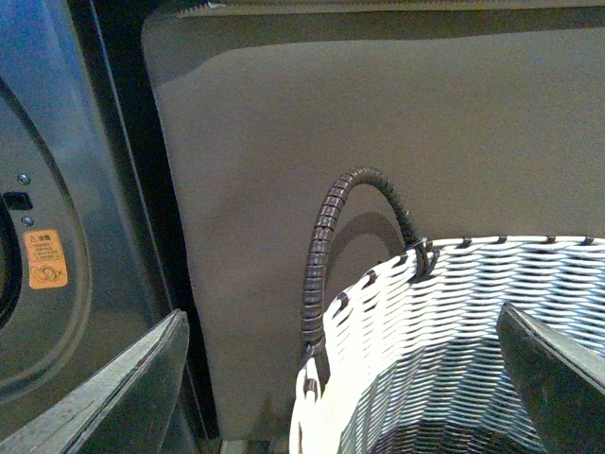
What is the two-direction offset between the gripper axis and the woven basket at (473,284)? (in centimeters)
right: 14.1, then down: 13.5
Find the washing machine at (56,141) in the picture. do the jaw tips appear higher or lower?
lower
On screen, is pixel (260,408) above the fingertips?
no
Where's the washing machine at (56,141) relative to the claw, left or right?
left
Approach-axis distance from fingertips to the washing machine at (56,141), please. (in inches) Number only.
7.3
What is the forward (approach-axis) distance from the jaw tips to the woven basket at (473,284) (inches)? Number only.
7.4
